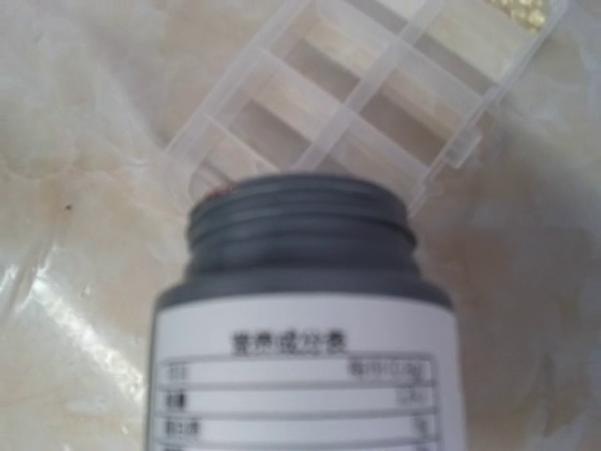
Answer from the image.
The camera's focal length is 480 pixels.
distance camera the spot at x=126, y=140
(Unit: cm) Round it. approx. 16 cm
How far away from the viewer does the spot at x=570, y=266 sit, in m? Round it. approx. 0.14 m
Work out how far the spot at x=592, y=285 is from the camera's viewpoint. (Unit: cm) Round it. approx. 13 cm
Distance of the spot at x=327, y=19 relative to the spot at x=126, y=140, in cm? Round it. approx. 8 cm
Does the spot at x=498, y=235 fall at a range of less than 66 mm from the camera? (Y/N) N
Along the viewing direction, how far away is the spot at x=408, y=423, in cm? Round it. approx. 6 cm
